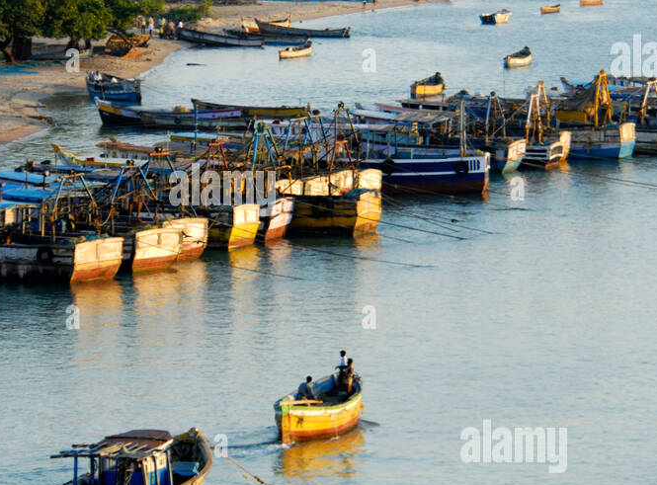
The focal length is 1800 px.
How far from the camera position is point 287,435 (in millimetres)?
48569

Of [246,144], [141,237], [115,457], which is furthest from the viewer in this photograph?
[246,144]

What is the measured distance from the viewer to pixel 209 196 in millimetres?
70904

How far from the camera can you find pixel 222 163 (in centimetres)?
7268

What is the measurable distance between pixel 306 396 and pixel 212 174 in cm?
2284

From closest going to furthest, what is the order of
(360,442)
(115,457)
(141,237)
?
(115,457)
(360,442)
(141,237)

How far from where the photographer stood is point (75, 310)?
6179 cm

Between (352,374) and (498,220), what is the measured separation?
30.1 m

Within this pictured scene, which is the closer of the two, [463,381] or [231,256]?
[463,381]

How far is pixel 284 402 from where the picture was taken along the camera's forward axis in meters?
48.3

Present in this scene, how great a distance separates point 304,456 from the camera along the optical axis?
4813 centimetres

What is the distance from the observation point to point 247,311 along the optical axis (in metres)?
62.8

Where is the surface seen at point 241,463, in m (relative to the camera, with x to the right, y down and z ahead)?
(-2.29, 5.85, 47.53)

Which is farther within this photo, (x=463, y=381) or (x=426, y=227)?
(x=426, y=227)

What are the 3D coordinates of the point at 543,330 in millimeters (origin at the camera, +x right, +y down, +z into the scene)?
(7420, 3035, 62714)

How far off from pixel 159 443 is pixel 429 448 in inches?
384

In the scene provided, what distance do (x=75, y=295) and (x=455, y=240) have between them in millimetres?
18467

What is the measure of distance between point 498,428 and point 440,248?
22670mm

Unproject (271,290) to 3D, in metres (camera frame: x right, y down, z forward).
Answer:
(-2.09, 1.77, 65.81)

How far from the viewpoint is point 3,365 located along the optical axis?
183 ft

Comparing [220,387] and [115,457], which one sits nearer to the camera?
[115,457]

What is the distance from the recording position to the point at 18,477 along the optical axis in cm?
4560

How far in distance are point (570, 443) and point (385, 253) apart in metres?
22.4
